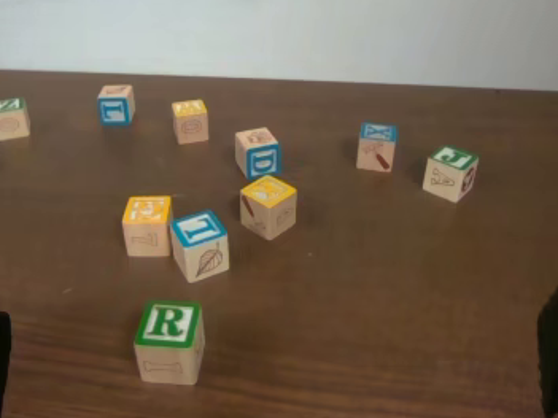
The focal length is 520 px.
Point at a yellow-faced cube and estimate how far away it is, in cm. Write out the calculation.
Pixel: (148, 209)
Opposite edges: (147, 197), (147, 256)
Size in the image = 256 − 197 = 59 px
True size ≈ 4.1 cm
Depth = focal length × true size / size in the image = 520 × 4.1 / 59 = 36.1 cm
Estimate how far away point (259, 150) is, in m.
0.43
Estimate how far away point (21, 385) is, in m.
0.28
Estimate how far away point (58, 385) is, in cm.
27.5
